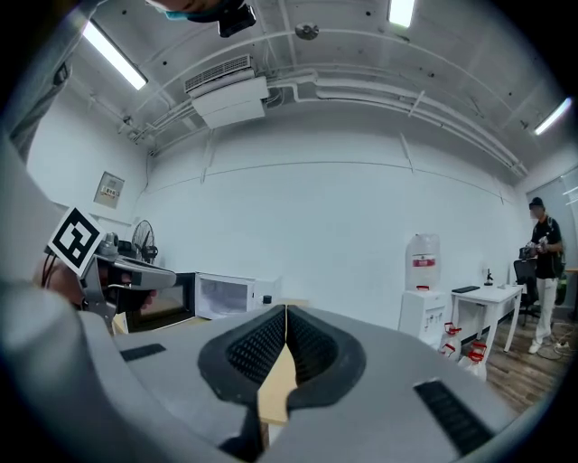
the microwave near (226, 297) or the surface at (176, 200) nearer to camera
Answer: The microwave near (226, 297).
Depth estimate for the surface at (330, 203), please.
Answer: 1.24 metres.
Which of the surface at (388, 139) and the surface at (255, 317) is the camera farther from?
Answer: The surface at (388, 139).
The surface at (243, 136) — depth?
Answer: 1.62 metres.
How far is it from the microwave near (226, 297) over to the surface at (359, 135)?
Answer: 2.16 metres.
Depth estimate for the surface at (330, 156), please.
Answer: 1.34 metres.
